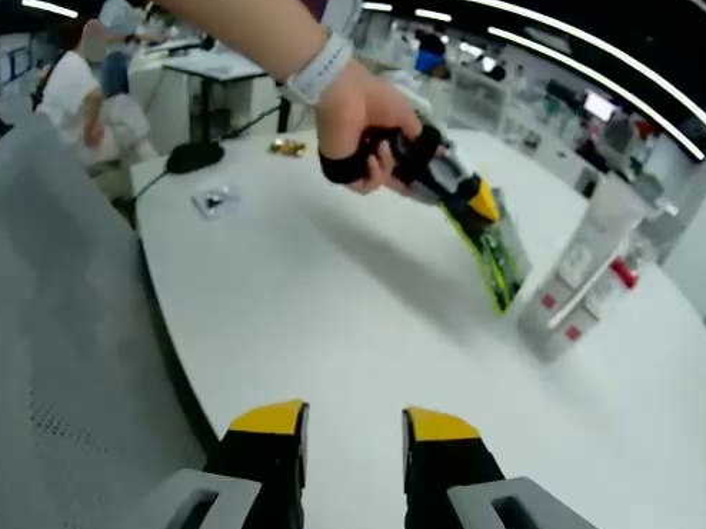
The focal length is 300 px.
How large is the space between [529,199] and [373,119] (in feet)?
1.808

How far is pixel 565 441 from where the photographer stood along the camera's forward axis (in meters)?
0.205

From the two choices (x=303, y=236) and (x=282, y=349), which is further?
(x=303, y=236)

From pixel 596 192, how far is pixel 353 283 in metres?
0.271

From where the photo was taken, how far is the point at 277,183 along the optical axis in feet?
1.355

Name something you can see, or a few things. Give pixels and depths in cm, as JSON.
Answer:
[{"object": "white table", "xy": [333, 325], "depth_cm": 26.2}, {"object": "white skincare boxes", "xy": [579, 285], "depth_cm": 23.7}]

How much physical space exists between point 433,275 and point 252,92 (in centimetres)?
184.6

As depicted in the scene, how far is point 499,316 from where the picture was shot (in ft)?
1.020

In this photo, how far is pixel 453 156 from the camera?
24.9cm

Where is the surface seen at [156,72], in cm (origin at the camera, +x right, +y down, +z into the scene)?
(-105.5, -104.0, 112.7)

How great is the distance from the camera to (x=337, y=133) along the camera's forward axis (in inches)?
8.26

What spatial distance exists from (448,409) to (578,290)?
173 millimetres

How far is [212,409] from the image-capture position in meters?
0.183

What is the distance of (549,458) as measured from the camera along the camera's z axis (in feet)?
0.627

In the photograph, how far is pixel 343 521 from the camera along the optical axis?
145 millimetres

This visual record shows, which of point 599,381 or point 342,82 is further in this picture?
point 599,381

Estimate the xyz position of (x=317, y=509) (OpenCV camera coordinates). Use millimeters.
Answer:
(-23, 159, 148)

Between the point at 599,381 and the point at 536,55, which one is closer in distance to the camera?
the point at 599,381
